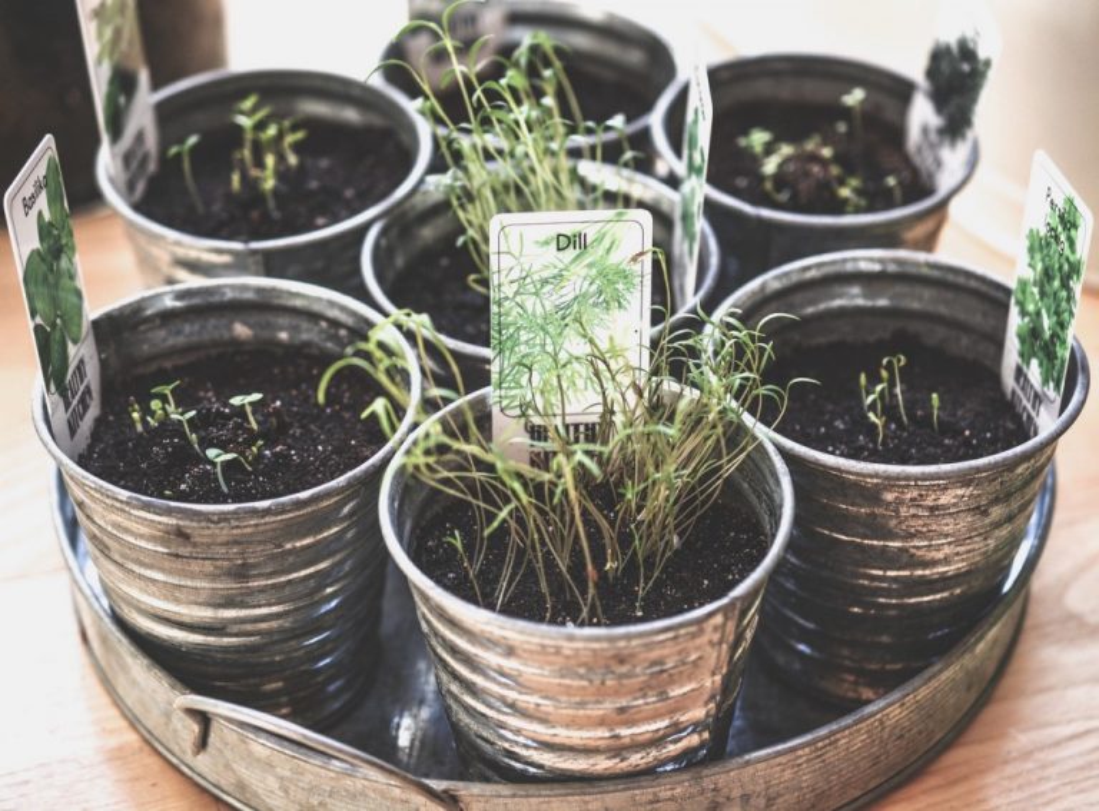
<question>What distance separates the rim of metal pot at 584,630 from the camera?</question>
<answer>About 486 mm.</answer>
<question>Of the two, the green seedling sprout at 186,166 and the plant label card at 1043,293, which one is farther back?</question>
<answer>The more distant is the green seedling sprout.</answer>
<question>Depth of the herb plant in pot at 594,565 from the viewer?</question>
<answer>The herb plant in pot at 594,565 sits about 546 mm away.</answer>
